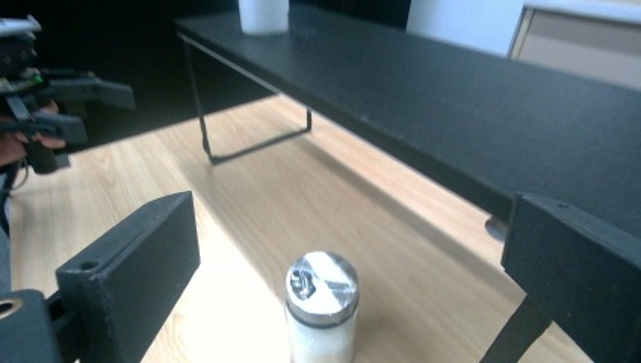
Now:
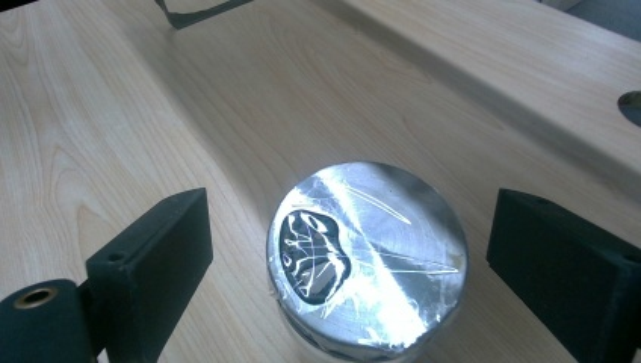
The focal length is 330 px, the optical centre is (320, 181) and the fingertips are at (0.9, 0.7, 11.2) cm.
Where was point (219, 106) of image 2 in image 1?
[243, 217]
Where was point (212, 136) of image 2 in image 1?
[238, 235]
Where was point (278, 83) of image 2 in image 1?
[281, 203]
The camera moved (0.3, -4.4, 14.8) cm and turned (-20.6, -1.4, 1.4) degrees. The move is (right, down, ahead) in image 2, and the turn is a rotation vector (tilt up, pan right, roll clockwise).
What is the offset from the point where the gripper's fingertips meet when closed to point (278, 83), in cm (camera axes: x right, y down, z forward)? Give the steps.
Match in image 1: (281, 203)
Lens distortion: small
With the camera's turn undone = (281, 203) rotated by (20.6, 1.4, -1.4) degrees = (287, 82)
Disparity in x = 287 - 278 = 9 px, too small to triangulate
Depth ≈ 35.2 cm
Right of the camera = (x - centre x) · depth / focal length = (278 - 320) · 35.2 / 330 = -4.5 cm
Down from the camera = (y - centre y) · depth / focal length = (83 - 181) · 35.2 / 330 = -10.5 cm
From the fingertips = (right, down, depth) - fingertips = (-4.5, -10.5, 35.2) - (0.9, 0.7, 11.2) = (-5.4, -11.2, 24.0) cm
Between the fingers? no
